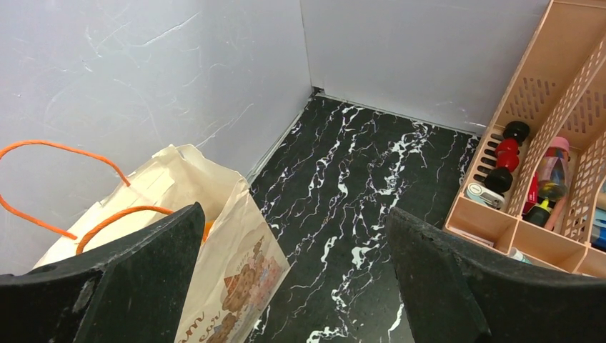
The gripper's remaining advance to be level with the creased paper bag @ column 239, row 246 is 76 millimetres.
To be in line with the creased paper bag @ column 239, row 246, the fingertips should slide 62 millimetres left.
